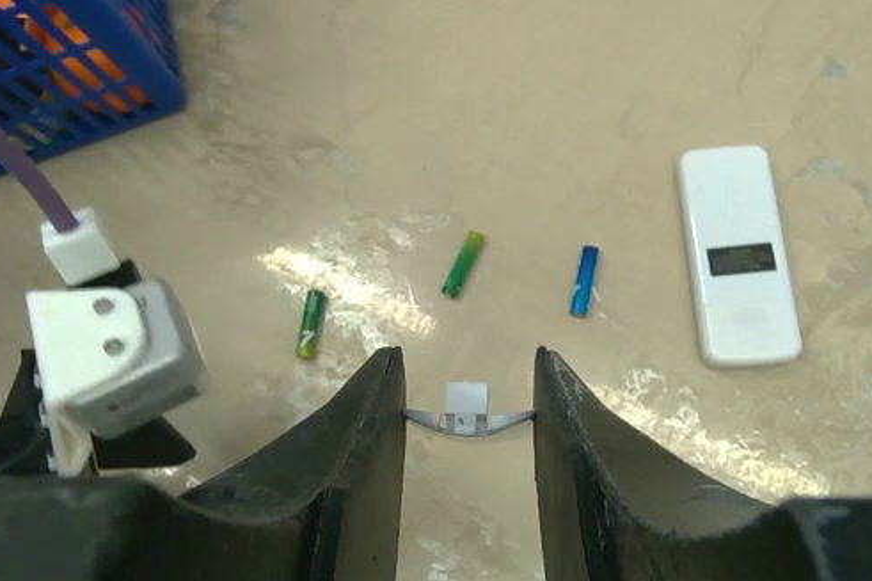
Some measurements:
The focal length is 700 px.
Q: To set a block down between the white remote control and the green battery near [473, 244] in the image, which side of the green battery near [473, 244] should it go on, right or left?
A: right
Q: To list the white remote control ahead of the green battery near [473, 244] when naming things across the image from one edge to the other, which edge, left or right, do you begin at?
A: right
